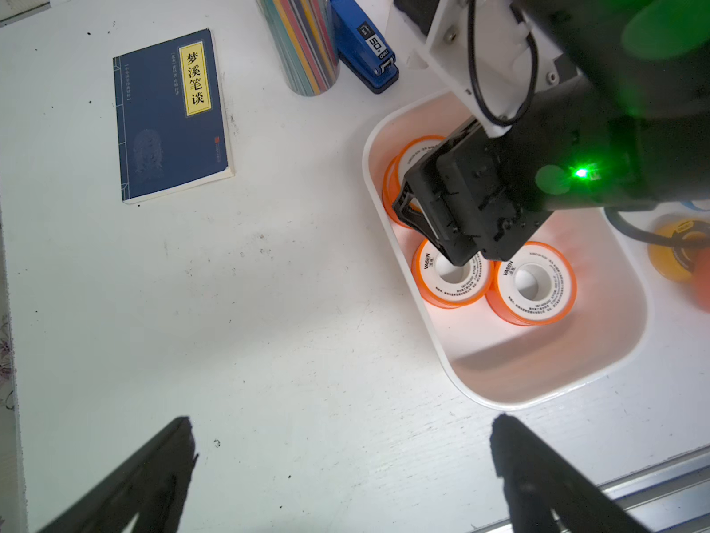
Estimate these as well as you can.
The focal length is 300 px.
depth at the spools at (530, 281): 11.3 in
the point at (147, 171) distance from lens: 13.3 in
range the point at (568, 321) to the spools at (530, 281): 1.8 in
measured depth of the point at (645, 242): 11.3 in
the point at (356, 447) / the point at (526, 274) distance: 8.7 in
